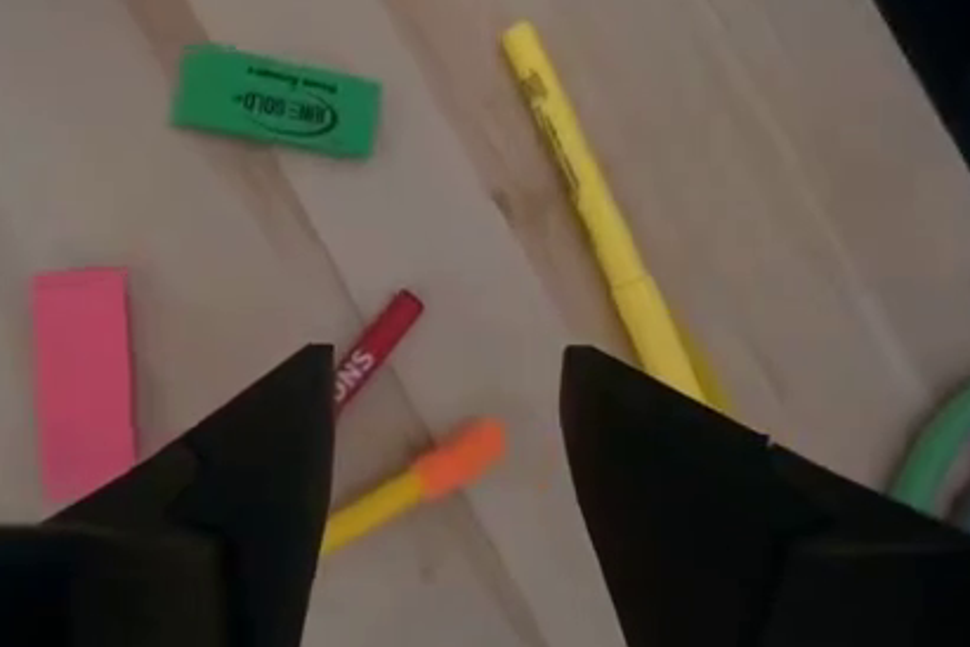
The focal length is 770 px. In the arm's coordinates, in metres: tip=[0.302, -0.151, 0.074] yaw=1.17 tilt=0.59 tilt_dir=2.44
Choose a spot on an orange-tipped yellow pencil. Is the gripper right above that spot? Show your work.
Orange-tipped yellow pencil: at (404, 485)
Where the gripper would land: (370, 401)
Error right in the image ≈ 0.007 m
Error up in the image ≈ -0.020 m
Image right, in the arm's axes = (cos(yaw), sin(yaw)) = (cos(1.17), sin(1.17)) = (0.390, 0.921)
Image up, in the arm's axes = (-sin(yaw), cos(yaw)) = (-0.921, 0.390)
Move = error right * image right + error up * image up = 0.007 * (0.390, 0.921) + (-0.020) * (-0.921, 0.390) = (0.021, -0.001) m
Goal = tip + move = (0.302, -0.151) + (0.021, -0.001) = (0.323, -0.152) m
Length of the move = sqrt(0.021^2 + (-0.001)^2) = 0.021 m
Lined up (within 0.02 m)? 0.021 >= 0.02, so no
